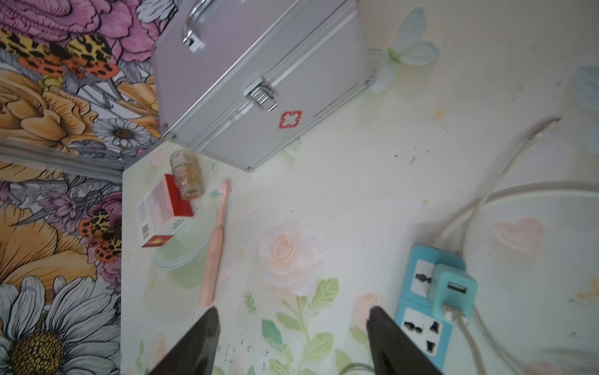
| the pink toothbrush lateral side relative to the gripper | left |
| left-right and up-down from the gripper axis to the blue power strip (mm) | 134 right; 125 down |
